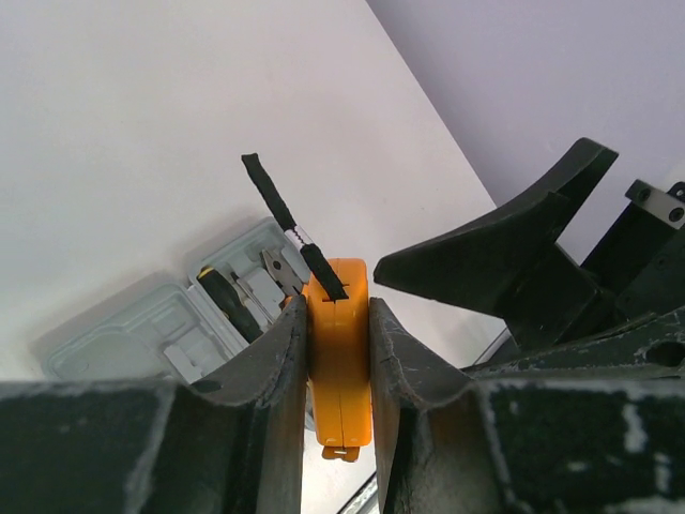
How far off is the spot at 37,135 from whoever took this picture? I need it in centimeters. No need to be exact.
38 centimeters

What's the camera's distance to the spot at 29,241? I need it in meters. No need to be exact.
0.34 meters

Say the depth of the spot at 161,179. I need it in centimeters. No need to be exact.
42 centimeters

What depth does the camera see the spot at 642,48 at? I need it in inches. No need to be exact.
22 inches

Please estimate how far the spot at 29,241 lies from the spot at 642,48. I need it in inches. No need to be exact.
30 inches

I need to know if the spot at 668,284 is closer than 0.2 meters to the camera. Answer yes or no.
yes

